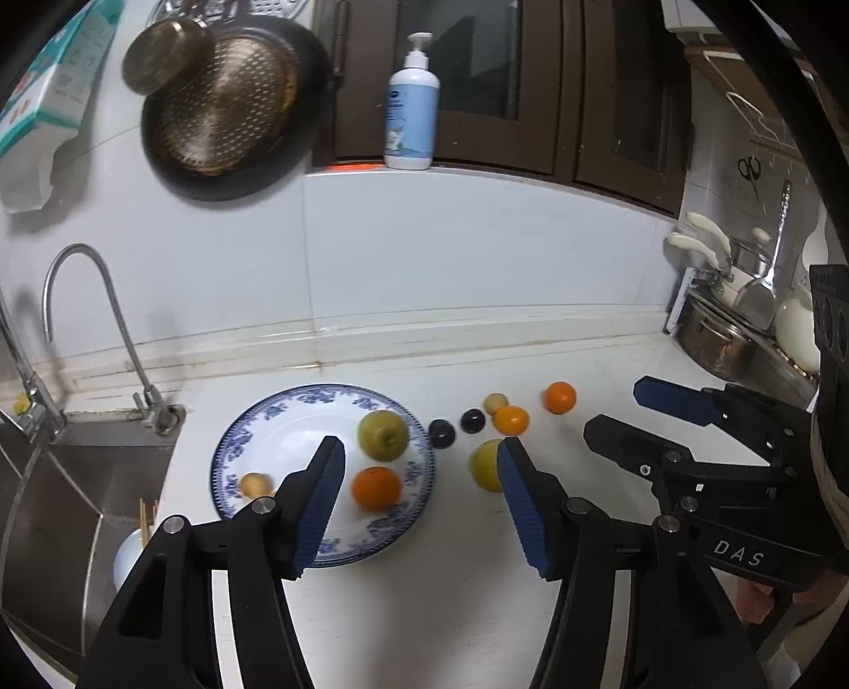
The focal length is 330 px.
Moving the green apple at column 383, row 435 over to the small tan fruit at column 255, row 484 requires a horizontal shift in the frame to the left.
Going from the soap bottle at column 412, row 106 to the small tan fruit at column 255, row 484 in camera left/right, up/down and forward/back terms: 0.135 m to the left, 0.398 m down and 0.044 m back.
Carrying the small tan fruit at column 255, row 484 to the yellow fruit at column 486, row 467 means a horizontal move to the right in the frame.
To reach the yellow fruit at column 486, row 467, the blue-and-white plate at column 266, row 424 would have to move horizontally in the image, toward the right.
